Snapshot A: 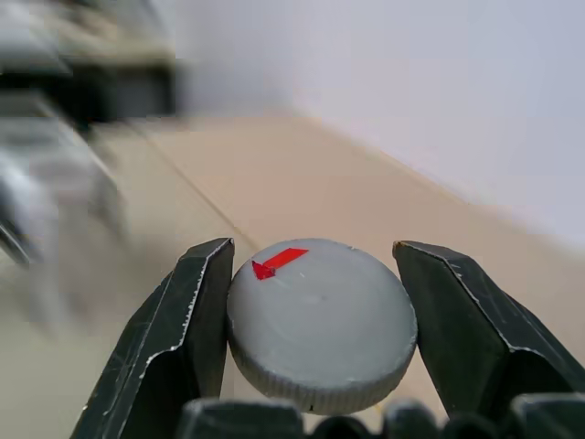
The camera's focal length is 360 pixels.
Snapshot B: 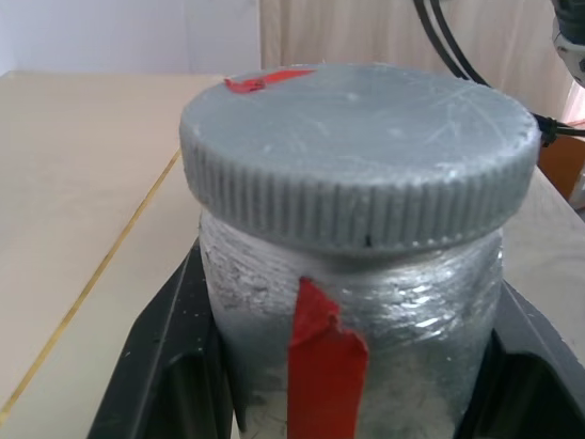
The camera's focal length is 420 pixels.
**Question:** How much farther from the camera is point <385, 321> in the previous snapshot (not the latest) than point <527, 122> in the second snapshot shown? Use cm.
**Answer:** 2.1 centimetres

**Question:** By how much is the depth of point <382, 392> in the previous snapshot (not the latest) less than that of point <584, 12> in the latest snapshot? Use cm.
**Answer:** 16.3 centimetres

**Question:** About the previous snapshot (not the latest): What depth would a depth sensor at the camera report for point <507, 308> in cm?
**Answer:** 6.4 centimetres

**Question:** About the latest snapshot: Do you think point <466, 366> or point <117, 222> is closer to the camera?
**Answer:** Point <466, 366>

